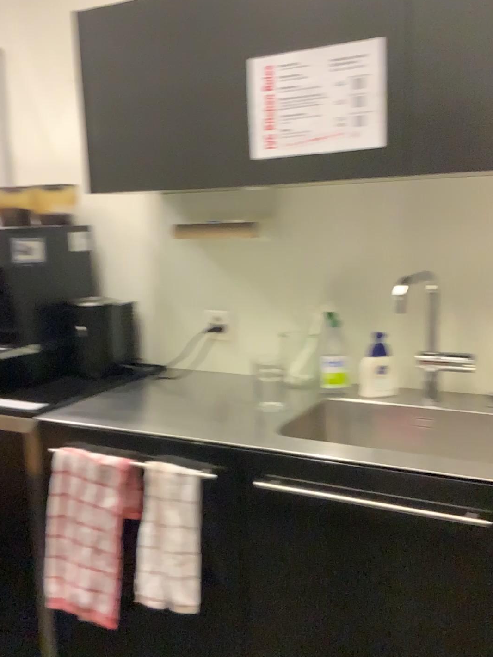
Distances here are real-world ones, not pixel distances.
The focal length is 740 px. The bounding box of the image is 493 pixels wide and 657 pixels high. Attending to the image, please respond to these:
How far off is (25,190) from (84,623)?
51.7 inches

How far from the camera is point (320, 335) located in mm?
2079

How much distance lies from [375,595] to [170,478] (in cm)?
47

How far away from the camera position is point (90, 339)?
2130 millimetres

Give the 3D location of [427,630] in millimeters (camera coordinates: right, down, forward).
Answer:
(343, 572, 1413)

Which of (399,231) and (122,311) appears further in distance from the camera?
(122,311)

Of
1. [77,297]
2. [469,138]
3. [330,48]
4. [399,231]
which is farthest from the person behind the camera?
[77,297]

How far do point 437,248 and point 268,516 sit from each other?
81cm

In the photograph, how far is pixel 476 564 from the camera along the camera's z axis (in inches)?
53.2

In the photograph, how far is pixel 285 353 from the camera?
2.14 m

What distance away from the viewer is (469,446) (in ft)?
5.18

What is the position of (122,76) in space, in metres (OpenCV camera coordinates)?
(-0.30, -0.61, 1.79)

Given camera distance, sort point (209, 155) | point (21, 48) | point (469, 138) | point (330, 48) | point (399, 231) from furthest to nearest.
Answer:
point (21, 48) > point (399, 231) > point (209, 155) > point (330, 48) > point (469, 138)

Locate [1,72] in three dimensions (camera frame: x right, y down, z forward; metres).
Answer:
(-0.81, -0.85, 2.45)

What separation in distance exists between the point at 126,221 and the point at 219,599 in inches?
46.7

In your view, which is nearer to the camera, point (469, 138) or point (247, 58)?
point (469, 138)

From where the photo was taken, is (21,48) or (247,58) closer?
(247,58)

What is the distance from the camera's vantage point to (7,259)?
81.3 inches

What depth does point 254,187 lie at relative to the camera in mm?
2046

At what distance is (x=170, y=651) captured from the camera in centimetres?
172

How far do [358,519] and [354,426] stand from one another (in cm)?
42

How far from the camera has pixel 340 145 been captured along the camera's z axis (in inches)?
62.6

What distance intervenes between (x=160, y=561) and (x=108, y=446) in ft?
0.93
